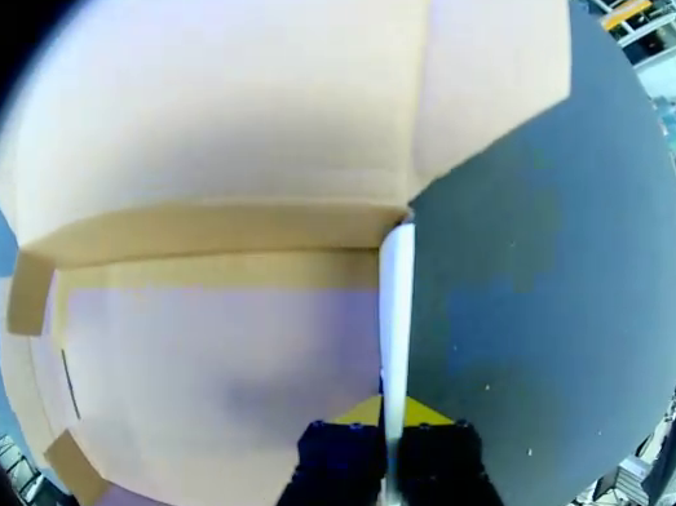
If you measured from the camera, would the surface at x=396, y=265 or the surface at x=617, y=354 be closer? the surface at x=396, y=265
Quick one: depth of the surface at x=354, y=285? 10.5 centimetres
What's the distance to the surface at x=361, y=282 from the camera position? 10.5 centimetres
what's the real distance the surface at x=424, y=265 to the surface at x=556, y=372 9.7 centimetres
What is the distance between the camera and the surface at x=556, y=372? 9.6 centimetres
